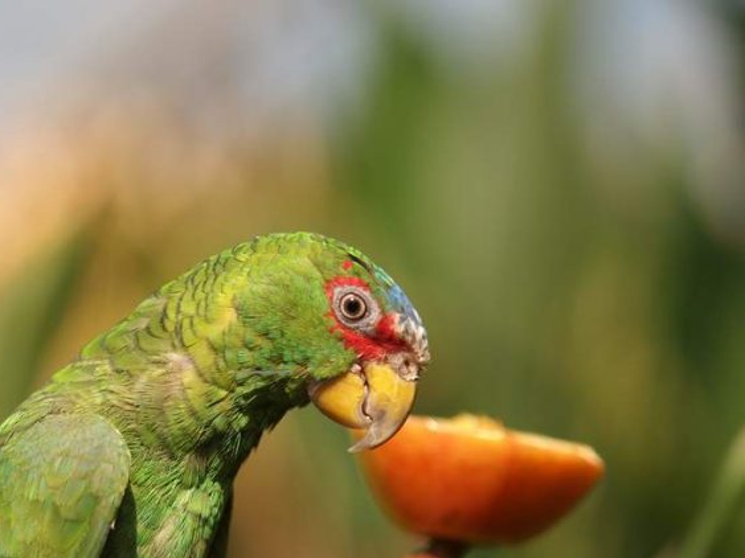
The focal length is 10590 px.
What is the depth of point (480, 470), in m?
2.663
